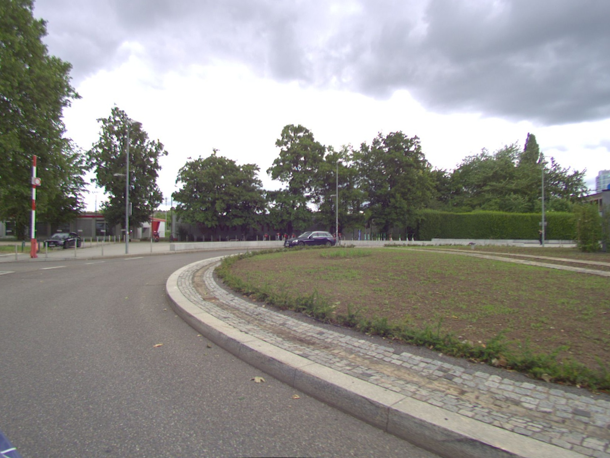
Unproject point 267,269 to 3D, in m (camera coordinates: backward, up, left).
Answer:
(-12.59, -1.31, 1.24)

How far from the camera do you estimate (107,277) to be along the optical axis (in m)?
13.0

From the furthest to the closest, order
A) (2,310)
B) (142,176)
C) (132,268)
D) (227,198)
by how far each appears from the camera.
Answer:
(142,176)
(227,198)
(132,268)
(2,310)

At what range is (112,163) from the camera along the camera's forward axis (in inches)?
1791

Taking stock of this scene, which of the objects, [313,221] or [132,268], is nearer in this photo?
[132,268]

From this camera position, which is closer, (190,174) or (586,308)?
(586,308)

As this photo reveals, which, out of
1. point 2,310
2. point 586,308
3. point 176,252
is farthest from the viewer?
point 176,252

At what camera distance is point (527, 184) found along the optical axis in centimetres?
5802

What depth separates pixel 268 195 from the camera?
168 feet

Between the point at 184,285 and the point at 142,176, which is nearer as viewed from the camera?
the point at 184,285

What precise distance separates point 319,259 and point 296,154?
37.2 metres

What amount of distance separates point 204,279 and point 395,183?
4379 centimetres

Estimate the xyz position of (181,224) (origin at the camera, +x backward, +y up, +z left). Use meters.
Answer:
(-45.80, 0.57, 15.18)

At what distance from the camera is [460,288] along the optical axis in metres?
7.35

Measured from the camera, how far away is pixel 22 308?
25.1ft

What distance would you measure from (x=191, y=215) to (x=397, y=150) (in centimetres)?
2753

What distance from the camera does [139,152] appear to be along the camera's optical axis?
46411 mm

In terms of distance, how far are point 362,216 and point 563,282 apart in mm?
40829

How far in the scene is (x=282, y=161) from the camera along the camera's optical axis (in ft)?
166

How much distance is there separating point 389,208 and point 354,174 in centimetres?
617

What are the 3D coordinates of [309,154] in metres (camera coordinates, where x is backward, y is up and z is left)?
(-48.03, 9.13, -0.56)

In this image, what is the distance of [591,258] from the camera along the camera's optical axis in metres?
12.9

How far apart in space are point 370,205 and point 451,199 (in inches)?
740
